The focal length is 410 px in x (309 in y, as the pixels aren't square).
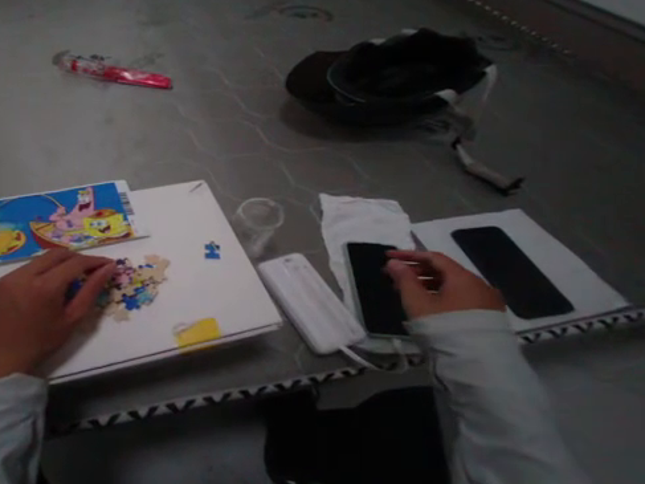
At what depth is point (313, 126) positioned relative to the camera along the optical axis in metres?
0.786

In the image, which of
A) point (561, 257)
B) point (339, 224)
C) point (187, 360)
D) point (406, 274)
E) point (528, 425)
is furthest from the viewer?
point (561, 257)

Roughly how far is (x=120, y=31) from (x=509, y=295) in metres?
1.034

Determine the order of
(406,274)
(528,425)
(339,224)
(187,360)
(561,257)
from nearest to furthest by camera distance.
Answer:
(528,425) < (406,274) < (187,360) < (339,224) < (561,257)

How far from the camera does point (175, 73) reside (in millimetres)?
773

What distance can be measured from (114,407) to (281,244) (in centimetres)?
32.8

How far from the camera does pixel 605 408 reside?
57.16 inches

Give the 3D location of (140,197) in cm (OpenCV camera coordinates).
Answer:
(-19.6, -6.1, 42.0)

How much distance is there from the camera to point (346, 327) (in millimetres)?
543

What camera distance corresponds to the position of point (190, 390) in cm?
46.6

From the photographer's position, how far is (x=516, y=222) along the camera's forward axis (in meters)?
0.780

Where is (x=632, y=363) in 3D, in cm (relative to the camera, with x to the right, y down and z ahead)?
(70.6, 36.9, 142.5)

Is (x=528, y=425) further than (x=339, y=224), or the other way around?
(x=339, y=224)

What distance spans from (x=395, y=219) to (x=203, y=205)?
332 mm

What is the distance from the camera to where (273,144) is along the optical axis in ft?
2.384

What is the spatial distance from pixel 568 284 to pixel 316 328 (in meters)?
0.381

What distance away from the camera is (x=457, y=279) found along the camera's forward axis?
408 millimetres

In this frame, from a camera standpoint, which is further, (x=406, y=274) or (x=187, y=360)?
(x=187, y=360)

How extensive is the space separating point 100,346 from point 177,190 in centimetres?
22.4

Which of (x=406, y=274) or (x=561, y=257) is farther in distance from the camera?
(x=561, y=257)

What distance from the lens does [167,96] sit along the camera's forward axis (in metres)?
0.724

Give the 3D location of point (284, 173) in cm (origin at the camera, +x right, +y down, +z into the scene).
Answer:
(-6.0, -14.9, 69.0)

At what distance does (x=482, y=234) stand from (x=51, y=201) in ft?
2.038
